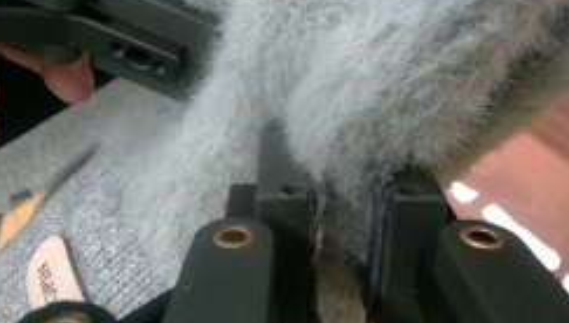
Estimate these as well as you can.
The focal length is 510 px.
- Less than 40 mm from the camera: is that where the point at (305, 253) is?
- no
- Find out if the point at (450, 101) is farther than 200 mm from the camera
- no
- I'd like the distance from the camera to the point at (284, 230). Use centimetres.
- 7.7 cm
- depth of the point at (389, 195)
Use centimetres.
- 7.7 cm
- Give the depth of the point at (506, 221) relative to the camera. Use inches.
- 10.2 in
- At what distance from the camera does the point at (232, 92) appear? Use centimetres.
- 9.7 cm
